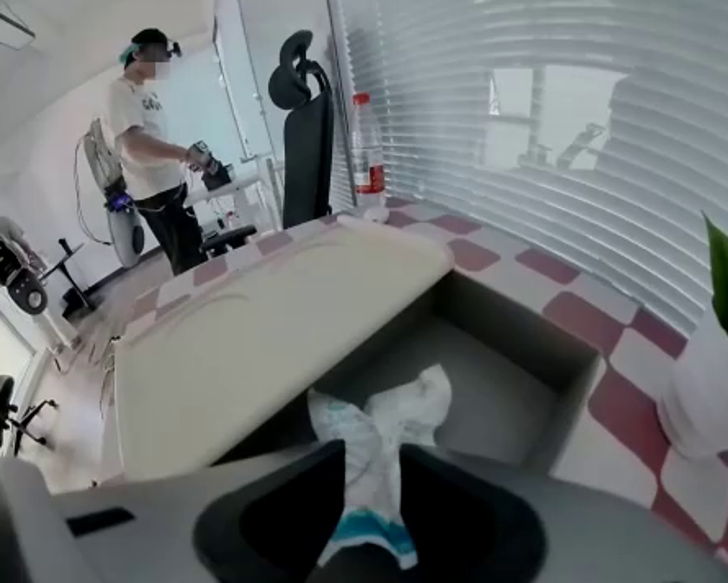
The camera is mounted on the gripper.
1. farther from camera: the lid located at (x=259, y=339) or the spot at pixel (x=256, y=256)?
spot at pixel (x=256, y=256)
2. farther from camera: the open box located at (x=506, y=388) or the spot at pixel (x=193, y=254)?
spot at pixel (x=193, y=254)
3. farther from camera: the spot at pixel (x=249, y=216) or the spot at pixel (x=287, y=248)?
spot at pixel (x=249, y=216)
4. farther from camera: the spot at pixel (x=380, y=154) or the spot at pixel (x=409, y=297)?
spot at pixel (x=380, y=154)
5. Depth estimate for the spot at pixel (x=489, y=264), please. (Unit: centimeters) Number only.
31.4
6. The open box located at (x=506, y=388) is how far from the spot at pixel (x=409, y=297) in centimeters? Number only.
10.6
